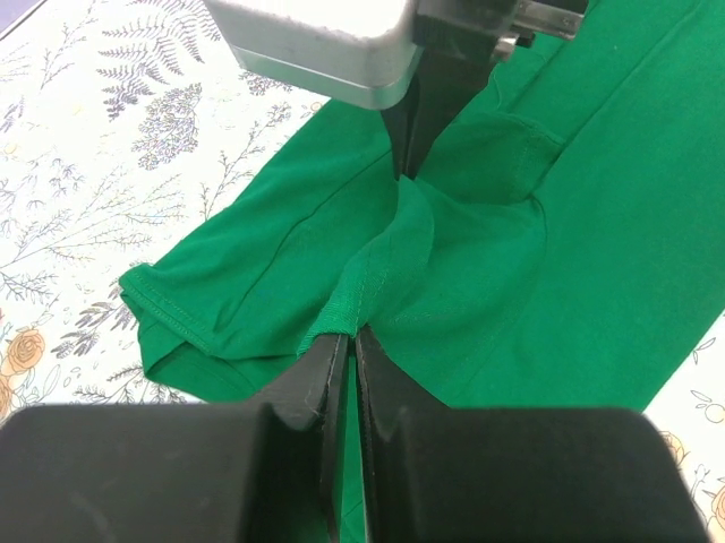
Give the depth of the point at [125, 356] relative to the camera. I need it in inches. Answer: approx. 10.9 inches
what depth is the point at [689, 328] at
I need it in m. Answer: approx. 0.230 meters
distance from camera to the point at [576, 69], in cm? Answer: approx. 28.0 centimeters
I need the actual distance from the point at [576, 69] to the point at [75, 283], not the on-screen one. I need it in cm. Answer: approx. 35.7 centimeters
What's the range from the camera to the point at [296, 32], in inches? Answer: approx. 3.5 inches
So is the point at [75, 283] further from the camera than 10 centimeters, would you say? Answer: yep
